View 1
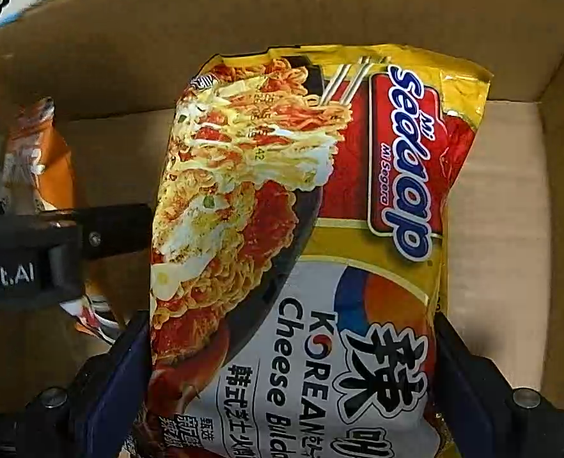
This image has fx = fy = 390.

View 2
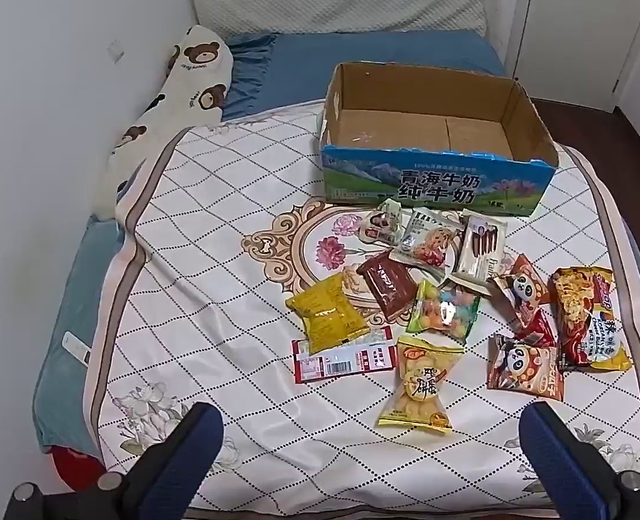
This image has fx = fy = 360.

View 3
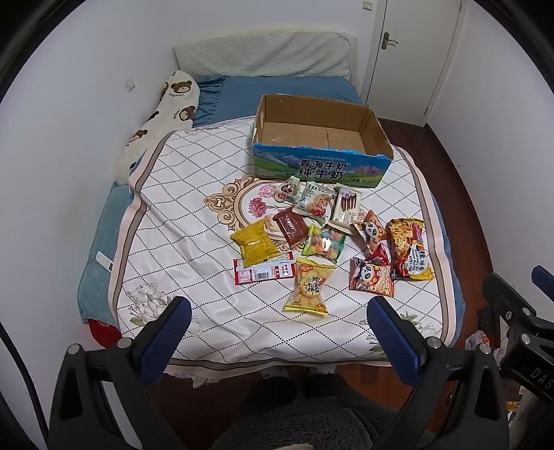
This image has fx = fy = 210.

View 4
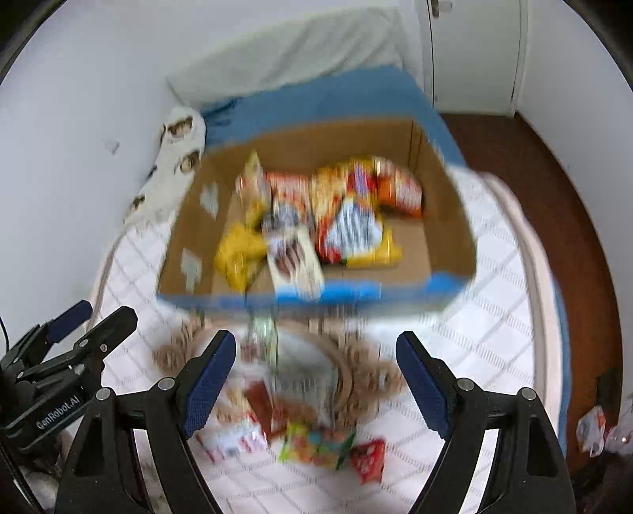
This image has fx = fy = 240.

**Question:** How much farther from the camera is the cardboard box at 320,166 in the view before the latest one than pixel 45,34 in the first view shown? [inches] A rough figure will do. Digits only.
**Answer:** 5

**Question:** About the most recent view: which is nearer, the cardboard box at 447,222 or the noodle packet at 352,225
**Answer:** cardboard box

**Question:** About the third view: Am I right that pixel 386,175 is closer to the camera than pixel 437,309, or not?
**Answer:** no

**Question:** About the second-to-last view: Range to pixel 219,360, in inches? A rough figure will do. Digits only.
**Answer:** 9

